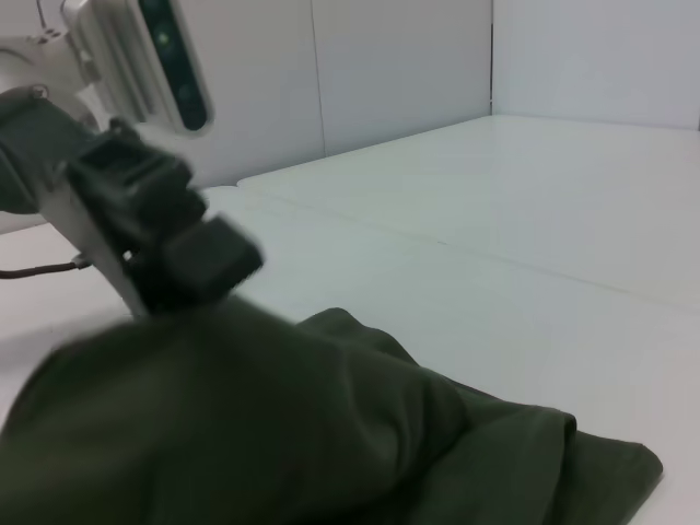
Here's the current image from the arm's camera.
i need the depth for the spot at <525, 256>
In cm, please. about 59.7 centimetres
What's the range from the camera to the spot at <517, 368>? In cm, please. about 41.8 centimetres
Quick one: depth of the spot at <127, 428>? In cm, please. about 24.3 centimetres
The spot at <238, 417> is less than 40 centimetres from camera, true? yes
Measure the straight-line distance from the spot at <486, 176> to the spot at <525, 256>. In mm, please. about 302 millimetres
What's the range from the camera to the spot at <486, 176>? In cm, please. about 87.8 centimetres
